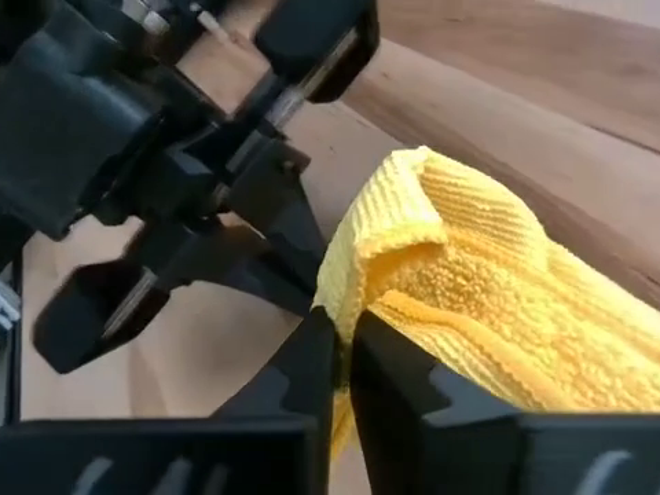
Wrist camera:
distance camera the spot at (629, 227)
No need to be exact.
Relative to the camera, the spot at (629, 227) sits at a depth of 15 cm.
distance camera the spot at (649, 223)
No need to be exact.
Relative to the camera, the spot at (649, 223) sits at a depth of 14 cm.
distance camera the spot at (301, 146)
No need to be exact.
Relative to the camera, the spot at (301, 146) sits at a depth of 26 cm.
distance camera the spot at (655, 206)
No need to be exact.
Relative to the camera, the spot at (655, 206) sits at a depth of 14 cm.
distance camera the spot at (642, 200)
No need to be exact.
Relative to the camera, the spot at (642, 200) sits at a depth of 15 cm.
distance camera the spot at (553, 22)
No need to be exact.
Relative to the camera, the spot at (553, 22) sits at a depth of 20 cm.
